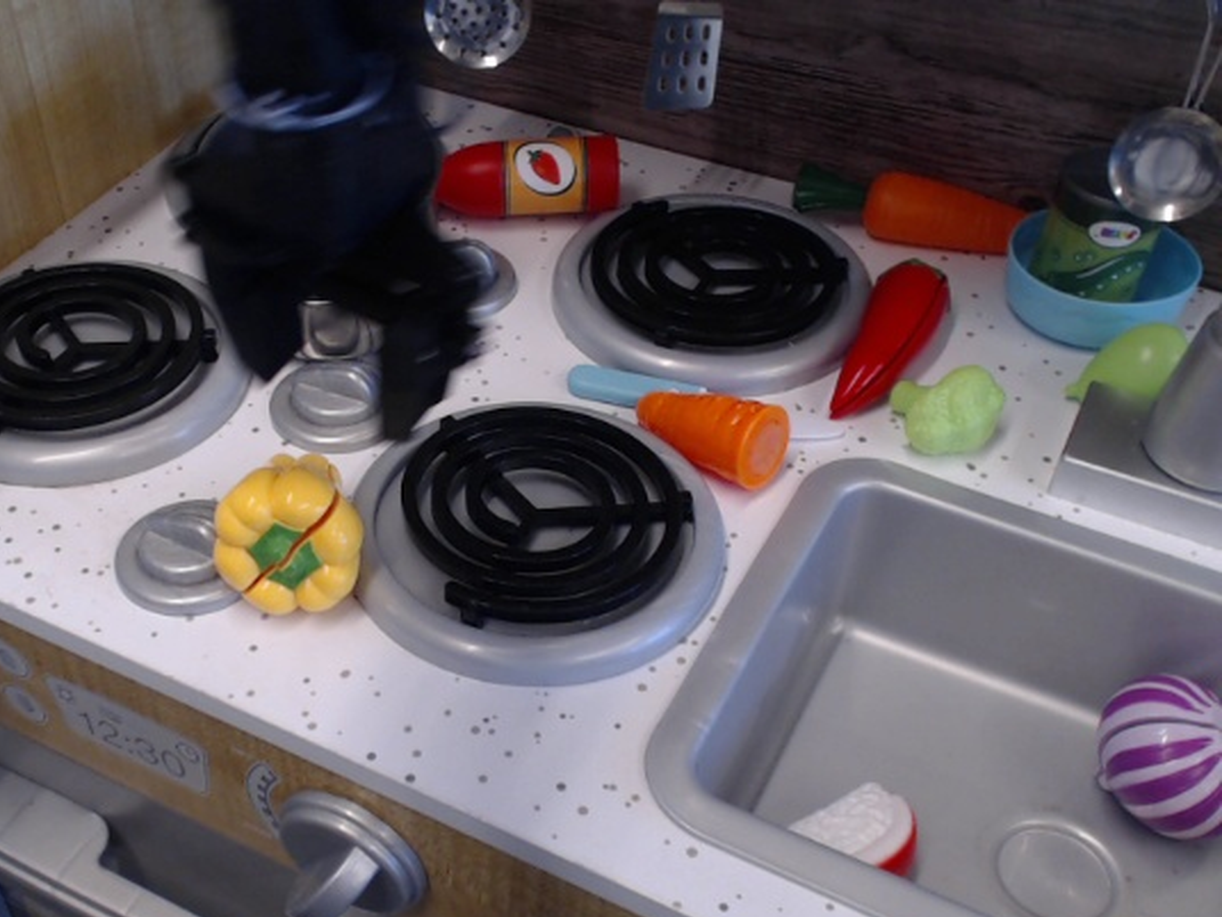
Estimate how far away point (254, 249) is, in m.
0.397
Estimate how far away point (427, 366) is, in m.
0.384
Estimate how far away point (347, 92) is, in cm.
33.7
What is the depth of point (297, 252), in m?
0.373
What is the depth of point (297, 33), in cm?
32.3
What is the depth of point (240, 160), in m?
0.393
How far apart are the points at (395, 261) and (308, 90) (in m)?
0.051
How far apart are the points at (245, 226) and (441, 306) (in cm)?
6.9
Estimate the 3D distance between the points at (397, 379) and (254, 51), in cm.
9.6
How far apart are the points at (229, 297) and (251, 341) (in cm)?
2.3
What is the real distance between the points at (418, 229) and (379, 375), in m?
0.042
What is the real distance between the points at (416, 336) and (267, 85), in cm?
7.4
